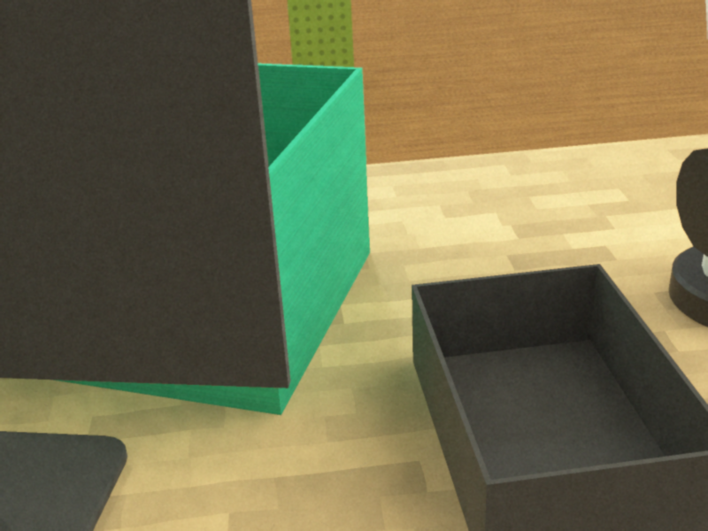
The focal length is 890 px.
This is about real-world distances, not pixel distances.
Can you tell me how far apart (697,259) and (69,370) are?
63.3cm

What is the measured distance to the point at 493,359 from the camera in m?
0.835

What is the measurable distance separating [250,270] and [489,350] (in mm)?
360

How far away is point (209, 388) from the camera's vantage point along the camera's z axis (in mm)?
793

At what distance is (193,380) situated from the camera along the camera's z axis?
0.602m

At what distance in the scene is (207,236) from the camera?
1.782 ft

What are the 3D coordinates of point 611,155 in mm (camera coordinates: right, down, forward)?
(361, -154, 1240)

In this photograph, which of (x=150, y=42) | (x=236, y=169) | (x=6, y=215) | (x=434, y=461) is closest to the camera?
(x=150, y=42)

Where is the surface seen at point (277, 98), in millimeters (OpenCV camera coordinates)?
(-83, -181, 961)

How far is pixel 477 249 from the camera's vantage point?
1.027 metres

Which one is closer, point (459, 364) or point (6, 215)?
point (6, 215)

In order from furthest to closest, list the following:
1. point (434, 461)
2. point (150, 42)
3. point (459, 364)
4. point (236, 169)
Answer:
point (459, 364), point (434, 461), point (236, 169), point (150, 42)

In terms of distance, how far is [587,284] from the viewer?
2.700 feet

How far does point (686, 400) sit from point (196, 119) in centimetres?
41.7

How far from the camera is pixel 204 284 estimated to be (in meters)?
0.561

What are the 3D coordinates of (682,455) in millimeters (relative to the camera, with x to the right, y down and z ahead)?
(221, 127, 595)

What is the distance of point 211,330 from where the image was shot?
57.9 centimetres

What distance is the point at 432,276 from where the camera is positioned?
38.51 inches

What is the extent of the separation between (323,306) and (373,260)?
15.7 cm

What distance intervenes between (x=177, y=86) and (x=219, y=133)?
3.5 cm

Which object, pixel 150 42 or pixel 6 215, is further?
pixel 6 215

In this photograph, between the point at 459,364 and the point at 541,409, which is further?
the point at 459,364

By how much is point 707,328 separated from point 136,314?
22.33 inches
